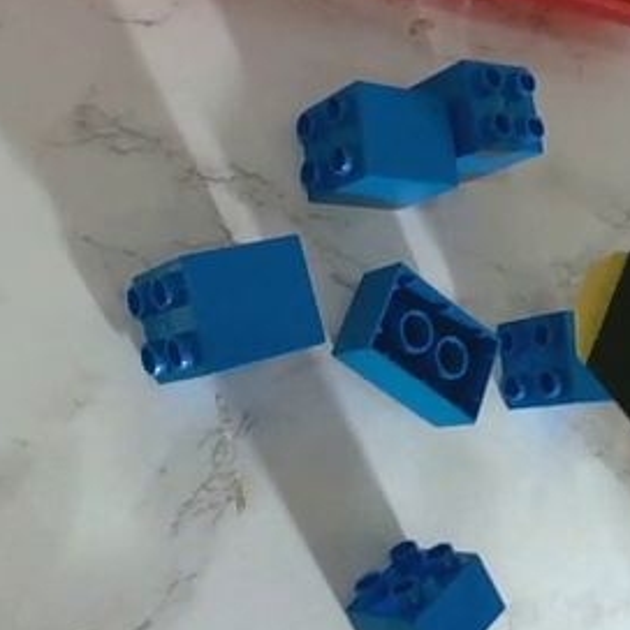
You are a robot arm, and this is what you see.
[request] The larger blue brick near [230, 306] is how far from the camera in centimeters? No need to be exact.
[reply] ~24 centimetres
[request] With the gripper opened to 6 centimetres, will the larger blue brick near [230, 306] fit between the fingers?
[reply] yes
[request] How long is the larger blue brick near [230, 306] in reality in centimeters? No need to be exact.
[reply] ~5 centimetres
